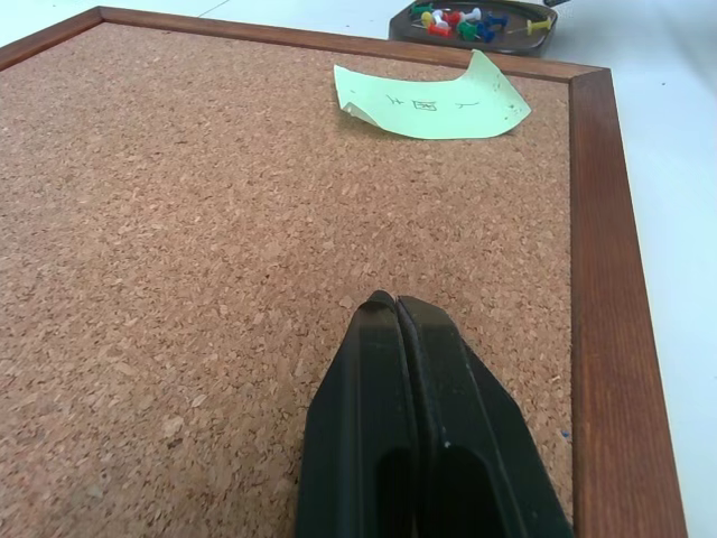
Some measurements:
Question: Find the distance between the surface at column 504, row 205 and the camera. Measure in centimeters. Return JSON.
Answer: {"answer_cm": 14.1}

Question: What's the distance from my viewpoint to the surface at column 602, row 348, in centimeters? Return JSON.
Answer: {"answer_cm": 10.3}

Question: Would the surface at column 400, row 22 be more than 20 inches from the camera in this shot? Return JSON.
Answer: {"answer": false}

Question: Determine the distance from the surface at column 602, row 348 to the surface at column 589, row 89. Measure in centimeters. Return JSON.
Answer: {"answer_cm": 14.4}

